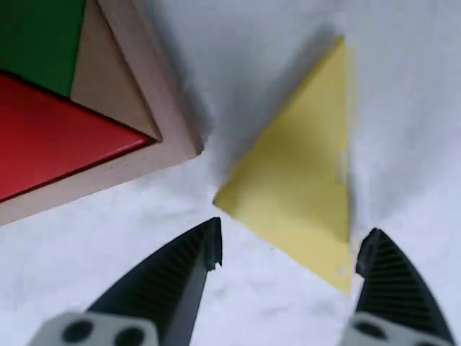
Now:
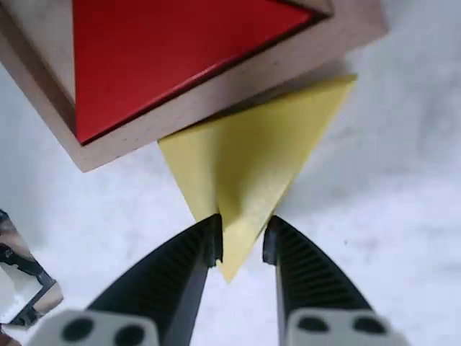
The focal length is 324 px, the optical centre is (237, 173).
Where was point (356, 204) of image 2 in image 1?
hidden
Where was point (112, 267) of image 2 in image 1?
[6, 308]
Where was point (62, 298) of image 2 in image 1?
out of view
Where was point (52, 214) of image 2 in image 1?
out of view
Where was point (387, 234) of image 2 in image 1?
[230, 271]
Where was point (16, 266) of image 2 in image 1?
out of view
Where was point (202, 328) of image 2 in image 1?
out of view
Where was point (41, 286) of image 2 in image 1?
out of view
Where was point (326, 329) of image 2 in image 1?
on the gripper
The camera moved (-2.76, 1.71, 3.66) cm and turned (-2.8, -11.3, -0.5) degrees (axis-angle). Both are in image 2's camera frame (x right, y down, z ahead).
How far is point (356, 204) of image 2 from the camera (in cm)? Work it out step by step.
In image 1: hidden, so can't triangulate
Estimated depth ≈ 11.6 cm
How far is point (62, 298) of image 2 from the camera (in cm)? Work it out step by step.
In image 1: out of view, so can't triangulate
Estimated depth ≈ 21.0 cm
